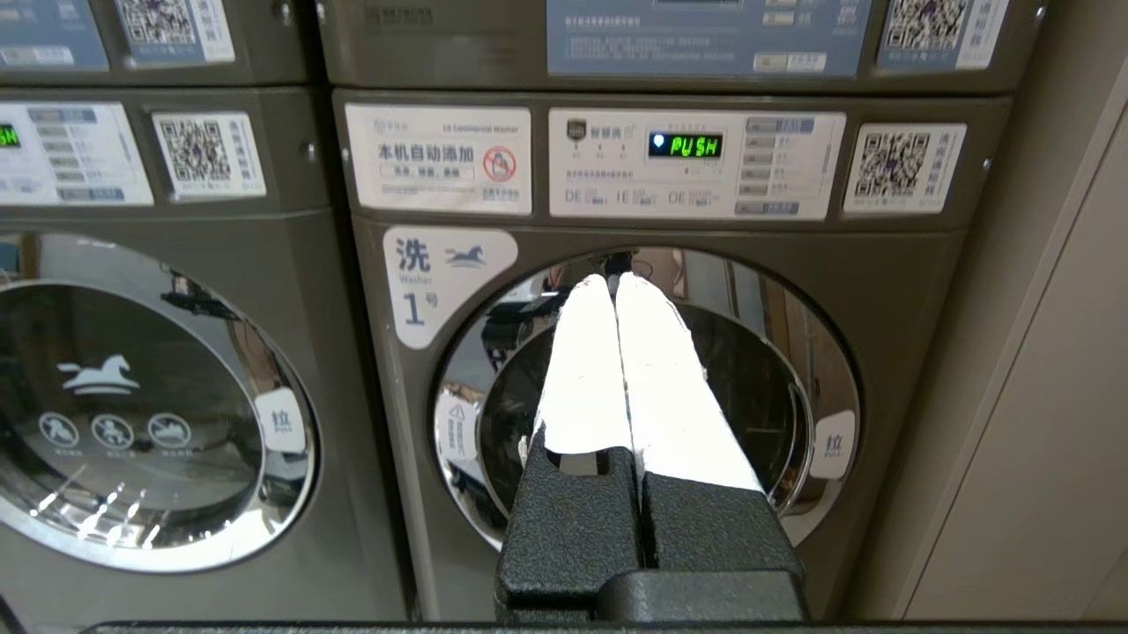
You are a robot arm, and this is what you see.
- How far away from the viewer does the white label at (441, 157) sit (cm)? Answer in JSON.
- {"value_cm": 58}
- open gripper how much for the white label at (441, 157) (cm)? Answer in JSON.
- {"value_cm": 10}
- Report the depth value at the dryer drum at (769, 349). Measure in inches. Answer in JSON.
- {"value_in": 26}
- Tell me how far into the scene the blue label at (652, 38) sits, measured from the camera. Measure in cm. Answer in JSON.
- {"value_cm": 51}
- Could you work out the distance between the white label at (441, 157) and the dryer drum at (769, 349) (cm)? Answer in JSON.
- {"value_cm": 42}
